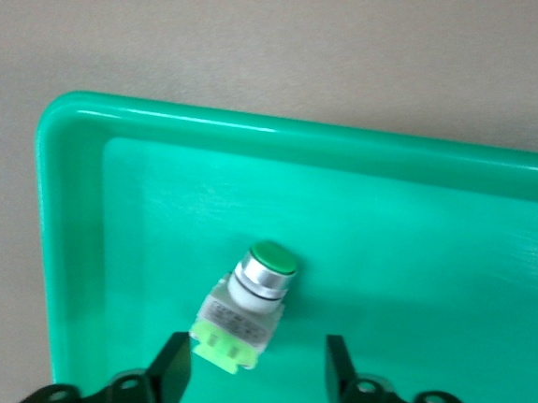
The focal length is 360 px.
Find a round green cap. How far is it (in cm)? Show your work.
Pixel: (273, 256)
Opposite edges: (253, 245), (296, 269)
Apparent span = √((296 − 253)² + (269 − 245)²) = 49 px
True span ≈ 2.5 cm
Distance from the camera = focal length × true span ÷ apparent span = 360 × 2.5 ÷ 49 = 18.4 cm
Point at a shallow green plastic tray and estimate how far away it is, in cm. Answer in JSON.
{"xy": [433, 245], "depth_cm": 17.5}
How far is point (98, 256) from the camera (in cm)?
21.1
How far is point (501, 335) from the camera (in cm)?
18.1
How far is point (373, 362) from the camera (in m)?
0.199
